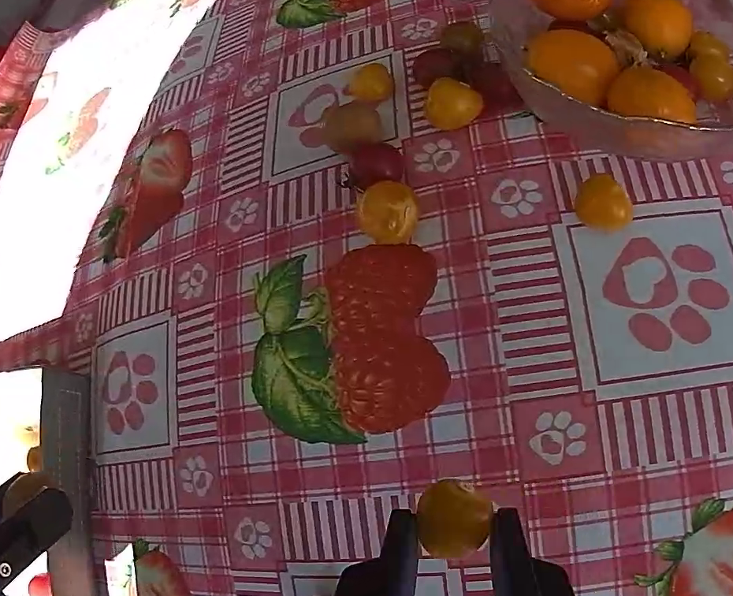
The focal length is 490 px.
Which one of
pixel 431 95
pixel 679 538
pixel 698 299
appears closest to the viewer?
pixel 679 538

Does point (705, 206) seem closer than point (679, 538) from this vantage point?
No

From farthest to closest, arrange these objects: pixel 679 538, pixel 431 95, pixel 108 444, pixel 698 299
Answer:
pixel 108 444 → pixel 431 95 → pixel 698 299 → pixel 679 538

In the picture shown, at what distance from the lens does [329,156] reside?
0.224 metres

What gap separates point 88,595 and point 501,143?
0.307 m

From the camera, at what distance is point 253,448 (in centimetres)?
19.3

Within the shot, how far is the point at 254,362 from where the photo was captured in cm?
20.4

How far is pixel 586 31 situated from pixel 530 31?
2.5 centimetres

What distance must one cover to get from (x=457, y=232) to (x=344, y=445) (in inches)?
3.66

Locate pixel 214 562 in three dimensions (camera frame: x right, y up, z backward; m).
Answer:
(-0.072, -0.111, -0.185)

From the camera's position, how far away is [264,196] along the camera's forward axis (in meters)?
0.232

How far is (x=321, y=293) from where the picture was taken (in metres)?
0.202

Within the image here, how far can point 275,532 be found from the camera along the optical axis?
0.584 ft

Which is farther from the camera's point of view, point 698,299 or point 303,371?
point 303,371

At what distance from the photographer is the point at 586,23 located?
17.7cm

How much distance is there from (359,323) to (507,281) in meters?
0.059

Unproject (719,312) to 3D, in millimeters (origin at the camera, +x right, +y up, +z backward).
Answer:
(124, 1, -140)

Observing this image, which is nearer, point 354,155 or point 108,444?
point 354,155

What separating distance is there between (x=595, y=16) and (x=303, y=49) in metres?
0.164

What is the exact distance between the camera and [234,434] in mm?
198

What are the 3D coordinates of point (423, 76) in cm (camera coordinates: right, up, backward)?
(2.2, 10.3, -20.6)

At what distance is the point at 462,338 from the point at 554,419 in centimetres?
4.4

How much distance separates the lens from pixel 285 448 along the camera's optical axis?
18.7 centimetres
